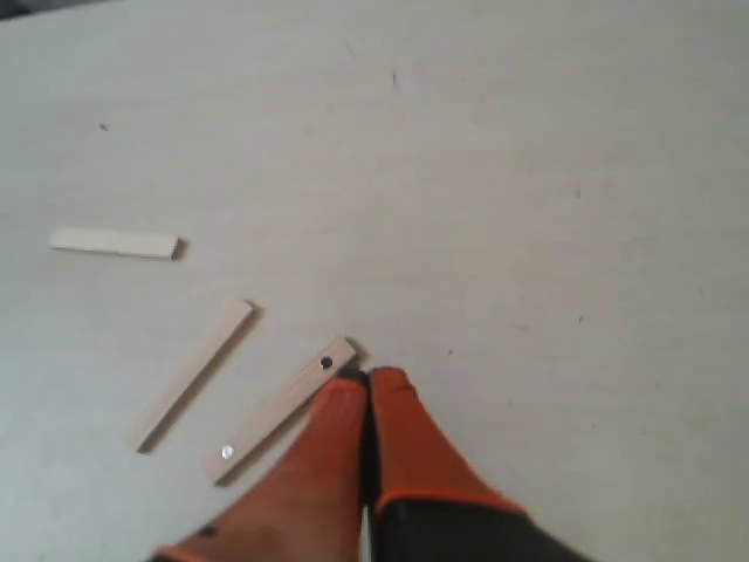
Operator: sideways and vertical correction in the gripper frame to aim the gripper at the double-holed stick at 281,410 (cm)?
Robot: 5.2 centimetres left, 13.3 centimetres down
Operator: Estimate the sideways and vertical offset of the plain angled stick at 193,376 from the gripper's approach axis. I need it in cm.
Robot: 11.1 centimetres left, 12.8 centimetres down
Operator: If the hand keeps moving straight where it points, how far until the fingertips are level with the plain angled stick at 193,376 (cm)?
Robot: ~22.0 centimetres
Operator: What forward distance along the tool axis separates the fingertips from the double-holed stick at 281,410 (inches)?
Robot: ~7.5 inches
